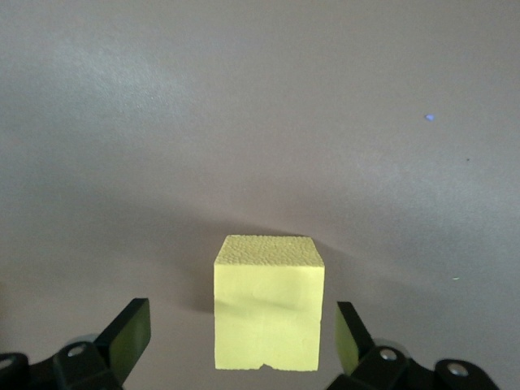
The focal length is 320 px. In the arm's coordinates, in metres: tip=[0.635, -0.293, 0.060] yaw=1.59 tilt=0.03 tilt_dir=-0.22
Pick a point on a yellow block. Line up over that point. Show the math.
Yellow block: at (268, 302)
Spot straight below the gripper: (243, 311)
Error right in the image ≈ 0.014 m
Error up in the image ≈ 0.005 m
Image right, in the arm's axes = (cos(yaw), sin(yaw)) = (cos(1.59), sin(1.59)) = (-0.019, 1.000)
Image up, in the arm's axes = (-sin(yaw), cos(yaw)) = (-1.000, -0.019)
Move = error right × image right + error up × image up = 0.014 × (-0.019, 1.000) + 0.005 × (-1.000, -0.019) = (-0.005, 0.014) m
Goal = tip + move = (0.635, -0.293) + (-0.005, 0.014) = (0.630, -0.279) m
Distance to move = √((-0.005)² + 0.014²) = 0.015 m
Lined up before moving (within 0.02 m)? 0.015 < 0.02, so yes
